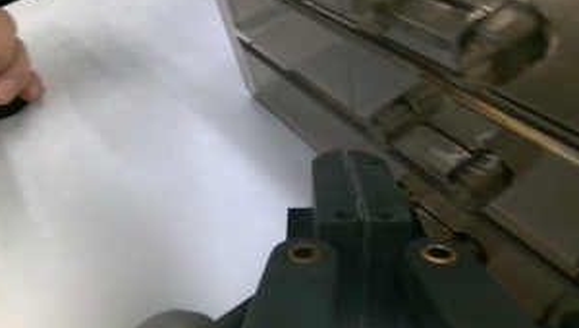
What's the depth to the spot at [334, 22] (cm)? 11
Estimate depth: the spot at [375, 6]. (in cm) 8
Please identify which of the spot at [286, 116] and the spot at [437, 193] is nearest the camera. spot at [437, 193]
Say the depth of the spot at [271, 184]. (in cm) 17
Work out how far the spot at [41, 307] is from the camera's viewpoint. (in cm) 15
